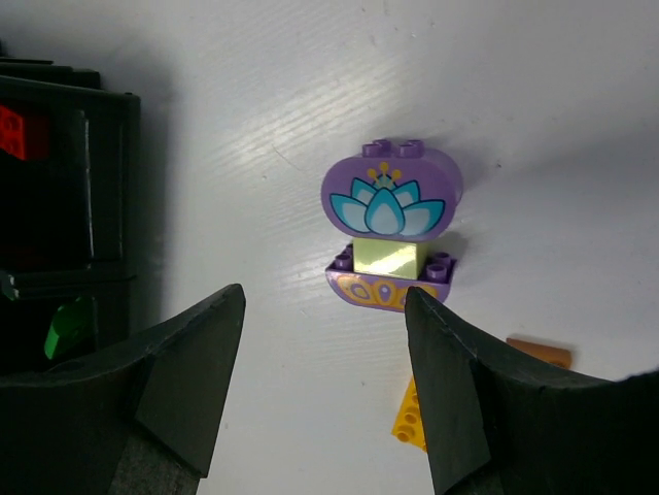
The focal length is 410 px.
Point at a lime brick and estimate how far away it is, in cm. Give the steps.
Position in the image: (389, 257)
Edges: (386, 276), (389, 242)
Apparent span = sqrt((389 - 386)^2 + (276 - 242)^2) = 34 px
True span ≈ 1.7 cm
Depth = focal length * true span / apparent span = 410 * 1.7 / 34 = 20.5 cm
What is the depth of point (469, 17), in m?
0.172
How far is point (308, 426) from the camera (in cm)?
30.0
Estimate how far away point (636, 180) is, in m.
0.171
